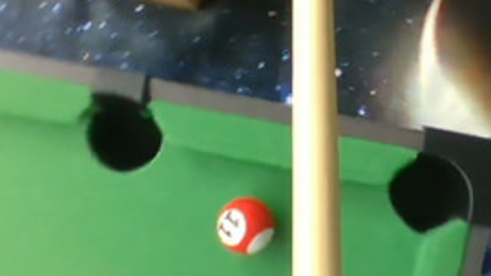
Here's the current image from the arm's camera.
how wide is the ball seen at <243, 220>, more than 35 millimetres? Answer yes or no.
No.
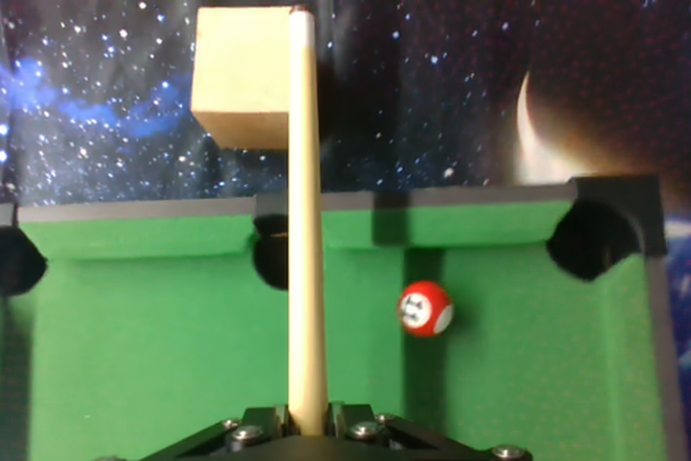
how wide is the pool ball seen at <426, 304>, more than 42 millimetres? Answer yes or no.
No.
